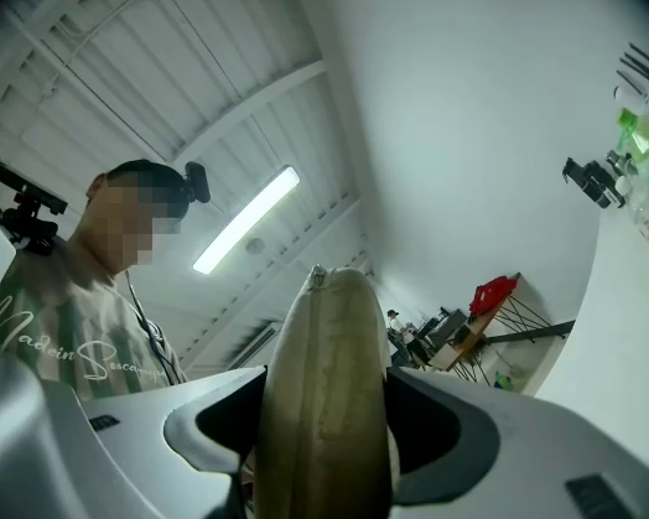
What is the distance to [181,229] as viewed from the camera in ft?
4.886

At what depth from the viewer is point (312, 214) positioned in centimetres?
250.0

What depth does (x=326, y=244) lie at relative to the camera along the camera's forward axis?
3122 mm

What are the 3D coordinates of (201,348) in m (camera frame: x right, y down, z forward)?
(-1.955, 1.372, 2.428)

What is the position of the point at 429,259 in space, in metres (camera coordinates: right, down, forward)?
(1.391, -0.019, 2.311)

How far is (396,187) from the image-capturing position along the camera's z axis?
1832mm

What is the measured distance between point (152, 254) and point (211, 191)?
2.702 feet

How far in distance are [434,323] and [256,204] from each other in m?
3.817

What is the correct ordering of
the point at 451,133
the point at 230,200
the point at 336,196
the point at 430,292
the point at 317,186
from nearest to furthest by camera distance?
the point at 451,133 → the point at 230,200 → the point at 317,186 → the point at 336,196 → the point at 430,292

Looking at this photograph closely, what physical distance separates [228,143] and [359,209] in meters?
2.162

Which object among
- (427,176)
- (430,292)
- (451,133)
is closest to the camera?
(451,133)

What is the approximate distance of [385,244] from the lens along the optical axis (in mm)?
3186

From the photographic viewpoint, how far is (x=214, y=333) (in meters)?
2.468

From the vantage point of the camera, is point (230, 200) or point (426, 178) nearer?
point (426, 178)

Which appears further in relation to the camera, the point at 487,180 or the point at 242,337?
the point at 242,337

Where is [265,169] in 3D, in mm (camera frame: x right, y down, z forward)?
(-560, -877, 1687)

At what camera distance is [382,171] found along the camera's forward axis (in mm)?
1824

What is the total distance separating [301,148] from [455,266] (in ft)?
6.966

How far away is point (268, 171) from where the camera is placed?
1.718m

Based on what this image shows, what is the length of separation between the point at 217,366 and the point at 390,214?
4.115 metres

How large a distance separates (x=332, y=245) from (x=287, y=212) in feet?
4.107

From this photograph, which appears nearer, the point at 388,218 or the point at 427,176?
the point at 427,176

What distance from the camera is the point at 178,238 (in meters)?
1.518
